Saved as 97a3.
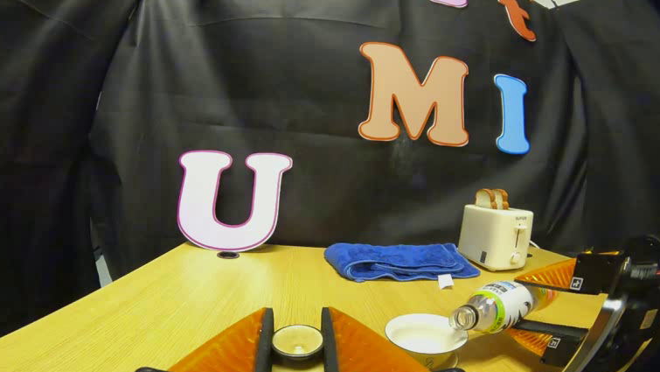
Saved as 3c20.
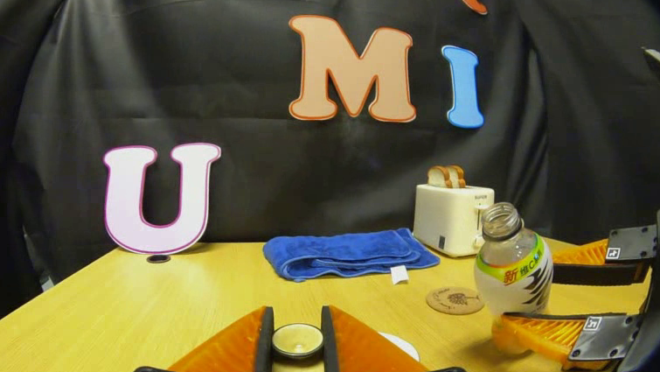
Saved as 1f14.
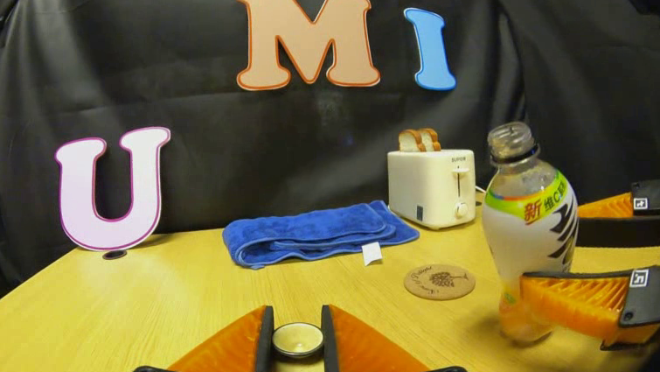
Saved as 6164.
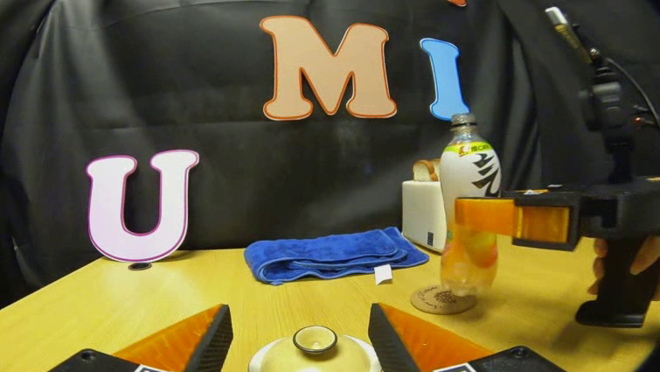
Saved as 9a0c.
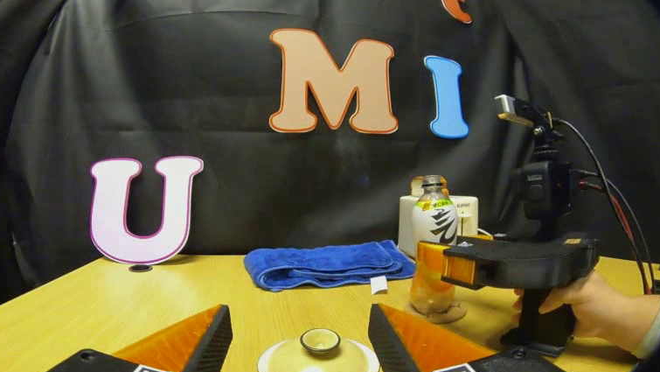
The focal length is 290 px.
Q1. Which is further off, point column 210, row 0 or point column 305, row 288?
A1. point column 210, row 0

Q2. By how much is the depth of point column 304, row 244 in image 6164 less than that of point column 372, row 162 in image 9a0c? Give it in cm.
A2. 18.0

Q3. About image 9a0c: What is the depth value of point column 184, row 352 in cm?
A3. 8.3

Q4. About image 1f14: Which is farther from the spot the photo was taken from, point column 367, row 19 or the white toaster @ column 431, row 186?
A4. point column 367, row 19

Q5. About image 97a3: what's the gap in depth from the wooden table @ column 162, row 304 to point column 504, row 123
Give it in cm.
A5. 45.2

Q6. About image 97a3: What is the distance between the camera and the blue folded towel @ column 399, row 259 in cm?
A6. 57.8

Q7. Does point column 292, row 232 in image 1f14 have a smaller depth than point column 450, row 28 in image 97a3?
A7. yep

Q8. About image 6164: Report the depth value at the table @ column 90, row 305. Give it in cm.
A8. 25.1

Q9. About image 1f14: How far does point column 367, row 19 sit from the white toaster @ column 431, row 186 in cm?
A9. 51.8

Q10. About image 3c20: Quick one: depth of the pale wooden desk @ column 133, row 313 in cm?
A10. 26.3

